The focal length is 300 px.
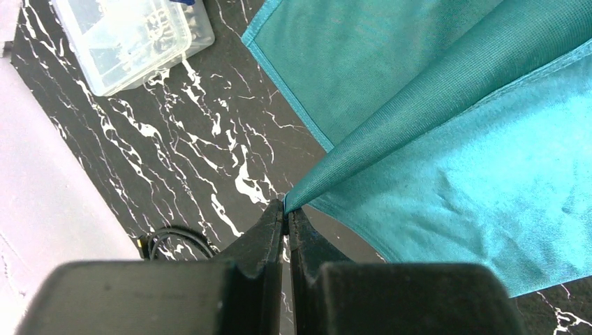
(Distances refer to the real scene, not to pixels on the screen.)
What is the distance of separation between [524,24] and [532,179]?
0.086 metres

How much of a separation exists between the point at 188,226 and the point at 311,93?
0.226m

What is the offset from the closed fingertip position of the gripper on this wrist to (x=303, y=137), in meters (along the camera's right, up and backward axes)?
(0.012, 0.043, -0.089)

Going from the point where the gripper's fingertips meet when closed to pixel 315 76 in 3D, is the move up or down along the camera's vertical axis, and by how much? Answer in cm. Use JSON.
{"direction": "up", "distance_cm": 8.5}

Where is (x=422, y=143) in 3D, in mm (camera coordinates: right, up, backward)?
(84, 17, -192)

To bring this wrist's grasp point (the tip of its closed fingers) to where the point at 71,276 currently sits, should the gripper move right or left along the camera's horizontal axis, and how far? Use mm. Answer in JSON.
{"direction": "left", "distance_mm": 22}

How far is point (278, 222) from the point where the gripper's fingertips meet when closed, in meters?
0.037

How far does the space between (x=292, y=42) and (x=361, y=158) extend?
0.111m

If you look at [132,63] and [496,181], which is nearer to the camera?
[496,181]

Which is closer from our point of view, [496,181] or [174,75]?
[496,181]

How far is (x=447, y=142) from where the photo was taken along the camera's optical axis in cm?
18.6

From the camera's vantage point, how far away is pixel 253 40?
228 millimetres

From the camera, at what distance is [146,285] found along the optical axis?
0.105 ft

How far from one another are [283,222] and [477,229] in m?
0.145

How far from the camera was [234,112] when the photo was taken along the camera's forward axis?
0.861 feet

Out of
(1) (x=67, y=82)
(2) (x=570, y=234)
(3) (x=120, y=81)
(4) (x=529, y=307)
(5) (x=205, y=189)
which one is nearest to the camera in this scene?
(2) (x=570, y=234)

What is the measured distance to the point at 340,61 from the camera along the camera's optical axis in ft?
0.667

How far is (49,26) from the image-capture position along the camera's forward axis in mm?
355

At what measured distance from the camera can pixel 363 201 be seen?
227 mm

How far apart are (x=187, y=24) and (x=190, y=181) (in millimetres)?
164

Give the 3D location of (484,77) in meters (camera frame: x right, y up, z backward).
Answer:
(0.094, 0.045, -0.146)

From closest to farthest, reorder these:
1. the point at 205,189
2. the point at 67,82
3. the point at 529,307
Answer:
the point at 529,307 → the point at 205,189 → the point at 67,82

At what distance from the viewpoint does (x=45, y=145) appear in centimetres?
42.7

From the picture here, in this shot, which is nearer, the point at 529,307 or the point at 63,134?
the point at 529,307

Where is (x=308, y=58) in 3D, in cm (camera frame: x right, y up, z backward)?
(1.3, 7.9, -21.3)

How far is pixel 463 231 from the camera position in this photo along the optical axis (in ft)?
0.652

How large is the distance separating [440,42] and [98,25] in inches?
10.49
